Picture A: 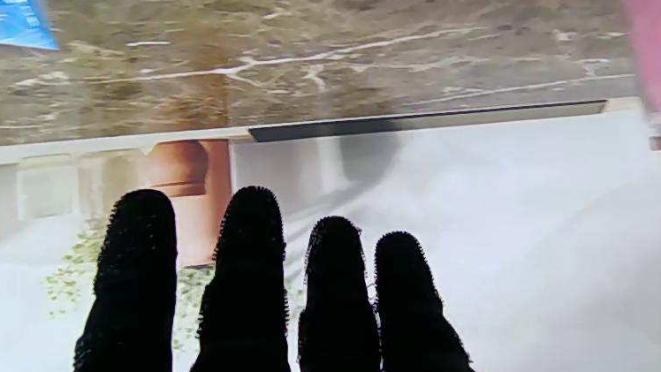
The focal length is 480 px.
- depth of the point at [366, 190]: 0.64 m
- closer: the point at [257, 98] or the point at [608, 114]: the point at [257, 98]
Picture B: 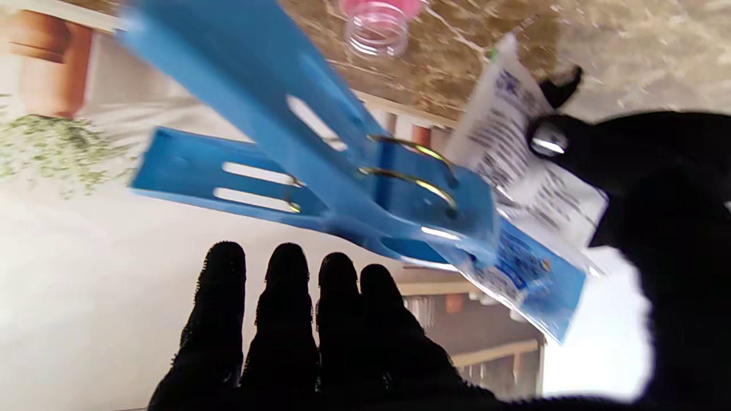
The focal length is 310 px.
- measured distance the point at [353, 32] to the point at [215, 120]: 0.46 m
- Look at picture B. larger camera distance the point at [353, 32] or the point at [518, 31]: the point at [518, 31]
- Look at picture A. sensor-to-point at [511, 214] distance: 0.65 m
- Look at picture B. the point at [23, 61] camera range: 0.47 m
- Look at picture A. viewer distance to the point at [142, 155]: 0.61 m
